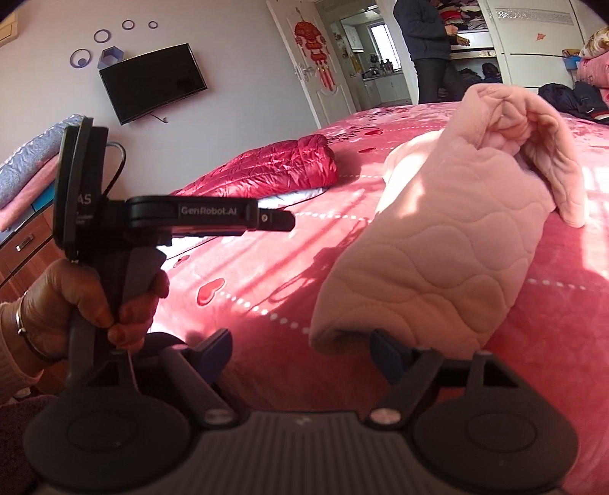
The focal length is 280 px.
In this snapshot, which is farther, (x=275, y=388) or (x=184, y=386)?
(x=275, y=388)

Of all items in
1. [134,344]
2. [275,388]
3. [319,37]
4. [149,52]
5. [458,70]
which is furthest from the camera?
[319,37]

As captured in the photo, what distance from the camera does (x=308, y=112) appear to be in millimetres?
2407

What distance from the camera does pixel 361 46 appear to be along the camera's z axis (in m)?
3.548

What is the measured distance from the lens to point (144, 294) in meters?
0.170

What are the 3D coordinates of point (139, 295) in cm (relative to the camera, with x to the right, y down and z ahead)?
(-10.9, 1.9, 16.6)

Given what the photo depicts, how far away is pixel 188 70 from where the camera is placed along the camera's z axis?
4.660ft

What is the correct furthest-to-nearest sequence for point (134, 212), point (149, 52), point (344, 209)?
point (149, 52) > point (344, 209) > point (134, 212)

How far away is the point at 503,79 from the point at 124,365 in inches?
103.37

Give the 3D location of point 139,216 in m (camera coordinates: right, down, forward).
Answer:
(-0.087, -0.026, 0.131)

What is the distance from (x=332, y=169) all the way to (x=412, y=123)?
638 mm

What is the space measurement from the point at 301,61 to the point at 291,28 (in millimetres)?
400

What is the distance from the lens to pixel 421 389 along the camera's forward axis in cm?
6.6

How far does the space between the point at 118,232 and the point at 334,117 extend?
2889 millimetres

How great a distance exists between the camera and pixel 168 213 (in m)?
0.137

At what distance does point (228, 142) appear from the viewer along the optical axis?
1839 millimetres

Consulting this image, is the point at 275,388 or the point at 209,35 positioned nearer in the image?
the point at 275,388

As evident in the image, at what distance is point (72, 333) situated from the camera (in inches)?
5.08

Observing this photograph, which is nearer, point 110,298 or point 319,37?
point 110,298

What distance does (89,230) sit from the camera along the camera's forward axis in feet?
0.422

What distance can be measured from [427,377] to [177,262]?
586 millimetres

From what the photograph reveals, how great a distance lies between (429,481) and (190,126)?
197.3 cm

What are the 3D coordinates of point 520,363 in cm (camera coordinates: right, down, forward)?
(17.4, 7.8, 16.9)
